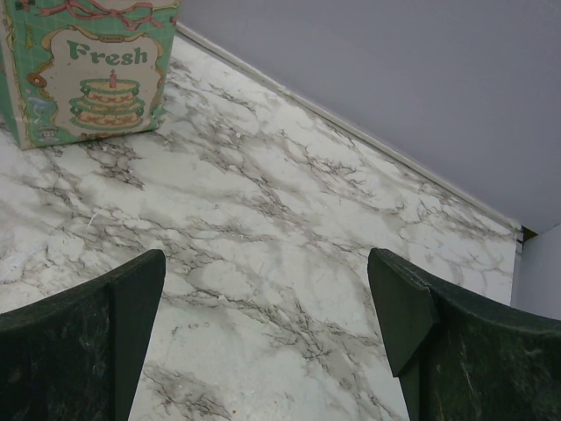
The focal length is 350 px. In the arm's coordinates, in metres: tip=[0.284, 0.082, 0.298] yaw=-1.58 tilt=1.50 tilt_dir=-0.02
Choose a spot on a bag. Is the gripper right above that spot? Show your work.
Bag: at (84, 61)
Spot straight below the gripper: (209, 376)
Error right in the image ~ -0.183 m
Error up in the image ~ 0.289 m
Image right, in the arm's axes = (cos(yaw), sin(yaw)) = (cos(-1.58), sin(-1.58)) = (-0.009, -1.000)
Image up, in the arm's axes = (-sin(yaw), cos(yaw)) = (1.000, -0.009)
Move = error right * image right + error up * image up = -0.183 * (-0.009, -1.000) + 0.289 * (1.000, -0.009) = (0.291, 0.180) m
Goal = tip + move = (0.284, 0.082) + (0.291, 0.180) = (0.575, 0.262) m
Distance to move = sqrt(0.291**2 + 0.180**2) = 0.342 m
Lined up (within 0.02 m)? 0.342 >= 0.02, so no
